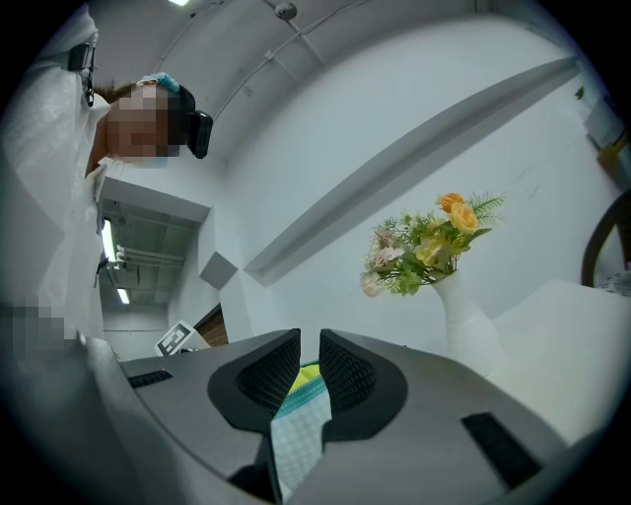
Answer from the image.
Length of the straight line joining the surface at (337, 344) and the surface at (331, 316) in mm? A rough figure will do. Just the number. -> 688
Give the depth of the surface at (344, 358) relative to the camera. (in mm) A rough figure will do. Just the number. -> 77
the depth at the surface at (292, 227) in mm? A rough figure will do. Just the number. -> 771
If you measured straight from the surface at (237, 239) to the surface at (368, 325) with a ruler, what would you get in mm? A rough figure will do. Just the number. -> 1024
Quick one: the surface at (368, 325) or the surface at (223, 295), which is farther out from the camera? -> surface at (223, 295)
